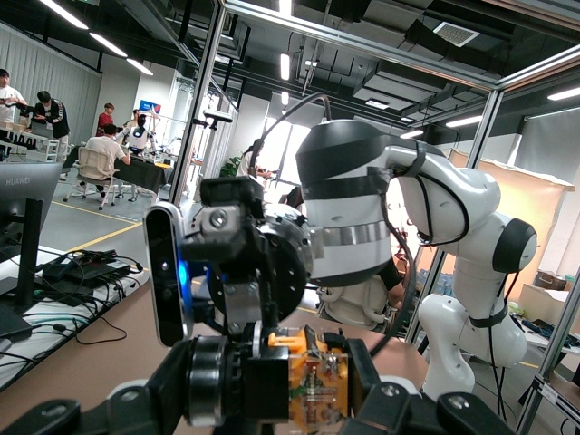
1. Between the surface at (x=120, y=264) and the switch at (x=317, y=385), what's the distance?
I'd say 147.9 centimetres.
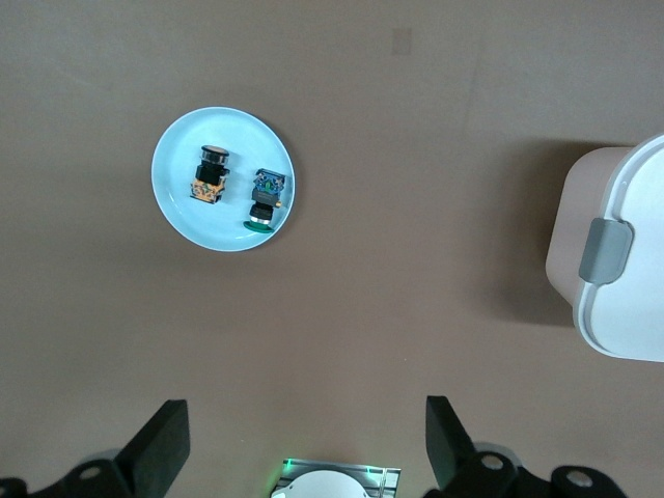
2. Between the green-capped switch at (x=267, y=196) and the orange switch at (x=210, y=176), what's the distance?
I'd say 7.4 centimetres.
